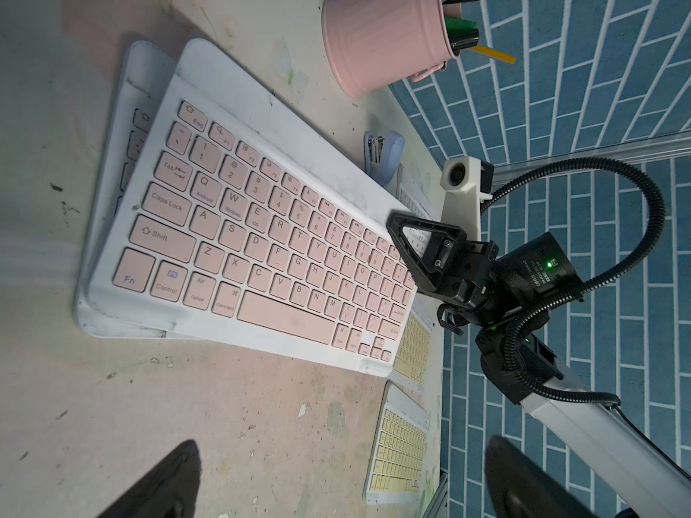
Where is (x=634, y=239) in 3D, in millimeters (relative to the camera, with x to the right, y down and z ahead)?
(603, -37, 613)

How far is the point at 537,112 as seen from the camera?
545mm

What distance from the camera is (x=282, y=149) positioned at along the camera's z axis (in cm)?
22.2

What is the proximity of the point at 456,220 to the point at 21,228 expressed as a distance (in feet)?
0.954

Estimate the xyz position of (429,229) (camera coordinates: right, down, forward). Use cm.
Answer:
(7.2, -2.3, 25.4)

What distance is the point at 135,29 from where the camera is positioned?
0.525 ft

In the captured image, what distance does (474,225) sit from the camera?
0.888 ft

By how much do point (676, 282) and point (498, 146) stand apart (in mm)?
423

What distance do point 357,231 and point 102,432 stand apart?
219 millimetres

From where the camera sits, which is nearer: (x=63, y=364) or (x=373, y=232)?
(x=63, y=364)

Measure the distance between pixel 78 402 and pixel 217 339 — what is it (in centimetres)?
7.0

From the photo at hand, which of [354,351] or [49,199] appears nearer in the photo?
[49,199]

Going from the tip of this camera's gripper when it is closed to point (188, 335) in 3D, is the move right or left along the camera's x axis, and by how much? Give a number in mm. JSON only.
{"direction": "left", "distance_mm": 95}

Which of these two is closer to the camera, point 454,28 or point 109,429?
point 109,429

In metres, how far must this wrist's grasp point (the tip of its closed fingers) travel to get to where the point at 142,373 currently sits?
0.129

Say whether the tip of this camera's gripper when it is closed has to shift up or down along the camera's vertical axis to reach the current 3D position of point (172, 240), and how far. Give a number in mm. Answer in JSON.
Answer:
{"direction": "up", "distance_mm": 65}

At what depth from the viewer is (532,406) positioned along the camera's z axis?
11.61 inches

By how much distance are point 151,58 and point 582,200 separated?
81.9cm

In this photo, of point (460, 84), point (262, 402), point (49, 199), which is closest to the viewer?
point (49, 199)

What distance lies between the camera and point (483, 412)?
702 mm

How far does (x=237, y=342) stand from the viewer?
7.77 inches

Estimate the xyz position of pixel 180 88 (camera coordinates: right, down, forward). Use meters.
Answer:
(-0.094, -0.090, 0.170)

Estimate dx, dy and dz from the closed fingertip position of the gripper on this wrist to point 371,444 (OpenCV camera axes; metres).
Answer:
(0.035, 0.179, 0.286)

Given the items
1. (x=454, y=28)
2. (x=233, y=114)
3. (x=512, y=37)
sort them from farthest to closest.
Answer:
(x=512, y=37), (x=454, y=28), (x=233, y=114)

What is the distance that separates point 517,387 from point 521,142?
0.538 meters

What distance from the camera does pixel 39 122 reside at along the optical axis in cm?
12.8

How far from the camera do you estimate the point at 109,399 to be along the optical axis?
0.468ft
